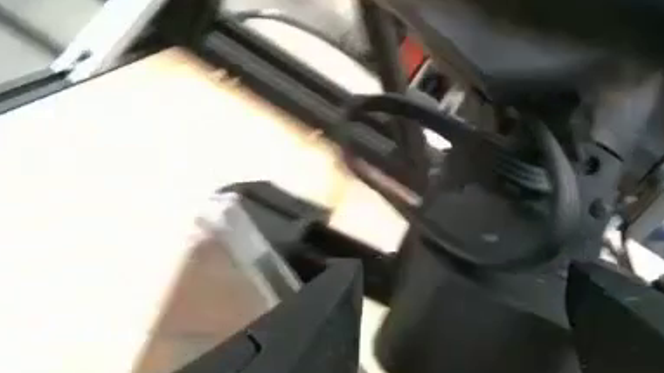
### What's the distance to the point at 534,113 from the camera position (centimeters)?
around 13.9 centimeters

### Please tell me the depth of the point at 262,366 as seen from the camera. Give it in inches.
around 2.6 inches

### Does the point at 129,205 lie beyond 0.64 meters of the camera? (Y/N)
N

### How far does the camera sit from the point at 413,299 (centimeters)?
around 13.1 centimeters

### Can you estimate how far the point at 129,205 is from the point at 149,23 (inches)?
around 7.7 inches

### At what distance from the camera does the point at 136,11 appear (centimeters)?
around 40.2 centimeters

